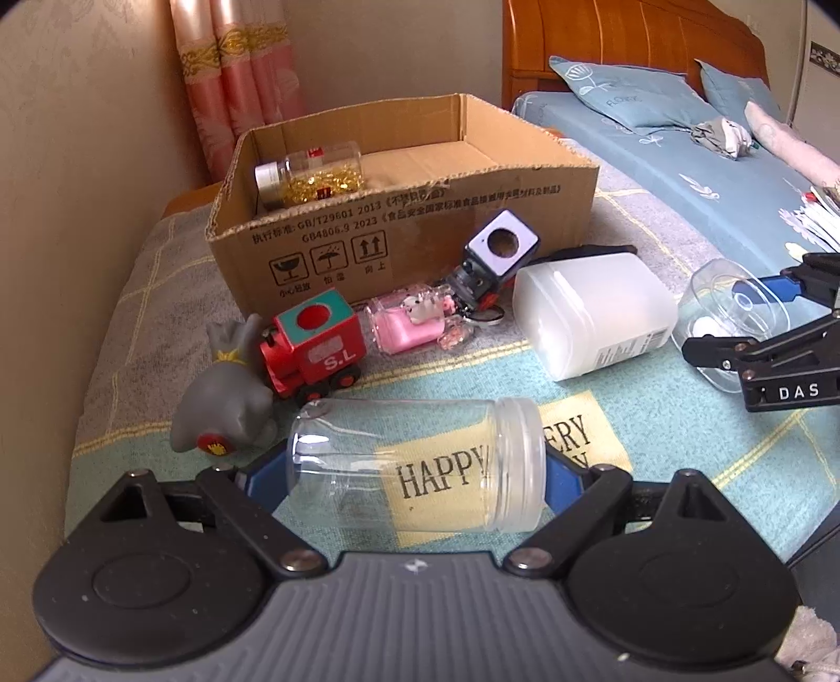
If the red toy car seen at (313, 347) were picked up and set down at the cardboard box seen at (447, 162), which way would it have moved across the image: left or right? right
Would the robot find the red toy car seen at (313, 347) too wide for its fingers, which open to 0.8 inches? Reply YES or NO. YES
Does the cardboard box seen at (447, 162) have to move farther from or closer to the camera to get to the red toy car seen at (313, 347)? closer
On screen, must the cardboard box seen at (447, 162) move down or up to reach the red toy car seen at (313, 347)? down
